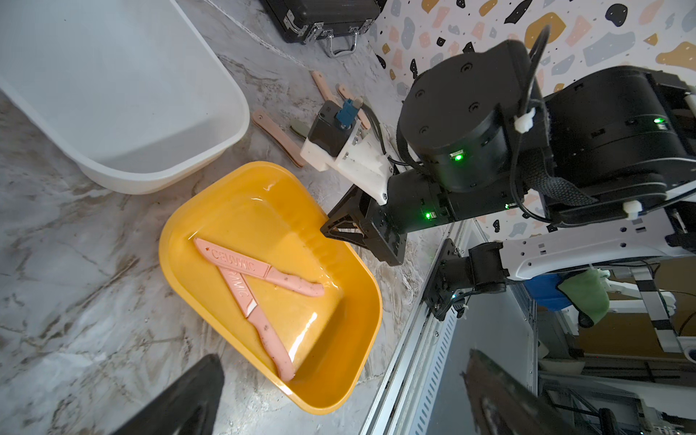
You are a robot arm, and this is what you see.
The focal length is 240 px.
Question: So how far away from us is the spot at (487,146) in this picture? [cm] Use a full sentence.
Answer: The spot at (487,146) appears at a camera distance of 13.9 cm.

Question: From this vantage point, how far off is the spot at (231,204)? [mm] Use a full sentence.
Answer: From where the picture was taken, the spot at (231,204) is about 288 mm away.

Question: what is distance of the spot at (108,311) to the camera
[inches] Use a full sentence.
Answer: From the viewpoint of this photo, the spot at (108,311) is 8.2 in away.

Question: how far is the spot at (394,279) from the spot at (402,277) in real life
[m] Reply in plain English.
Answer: Straight-line distance, the spot at (402,277) to the spot at (394,279): 0.027 m.

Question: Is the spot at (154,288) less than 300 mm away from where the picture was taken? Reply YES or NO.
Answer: YES

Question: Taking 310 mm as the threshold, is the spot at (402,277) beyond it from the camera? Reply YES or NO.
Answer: YES

